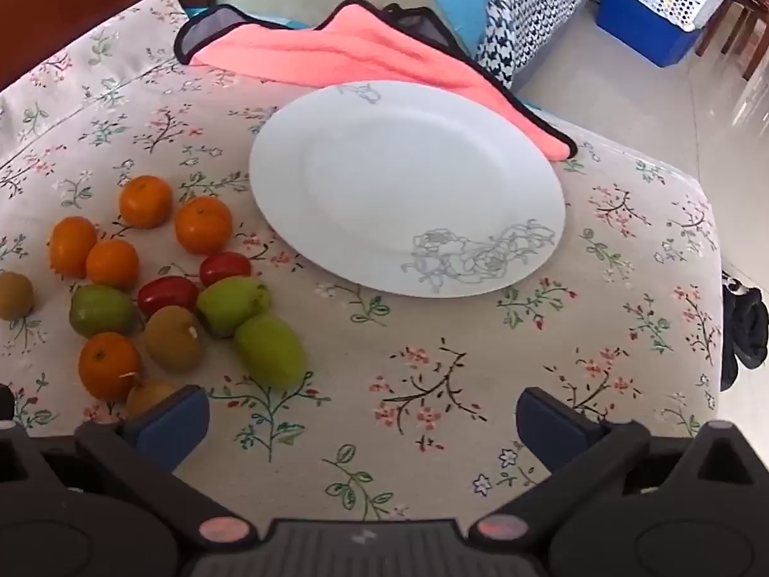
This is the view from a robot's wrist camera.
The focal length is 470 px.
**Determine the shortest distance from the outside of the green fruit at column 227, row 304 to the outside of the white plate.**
Approximately 31 mm.

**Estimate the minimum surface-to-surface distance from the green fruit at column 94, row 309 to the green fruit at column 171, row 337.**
Approximately 12 mm.

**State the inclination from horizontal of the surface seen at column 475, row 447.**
Approximately 0 deg.

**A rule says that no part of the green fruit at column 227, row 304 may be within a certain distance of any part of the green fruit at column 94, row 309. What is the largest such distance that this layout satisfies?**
Approximately 34 mm.

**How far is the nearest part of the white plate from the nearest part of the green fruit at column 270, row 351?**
Approximately 46 mm.

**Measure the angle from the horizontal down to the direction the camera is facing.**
Approximately 54 deg.

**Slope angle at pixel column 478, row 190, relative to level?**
Approximately 3 deg.

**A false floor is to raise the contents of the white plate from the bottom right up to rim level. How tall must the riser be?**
Approximately 12 mm.

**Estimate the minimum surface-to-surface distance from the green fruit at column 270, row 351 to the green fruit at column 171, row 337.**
Approximately 16 mm.

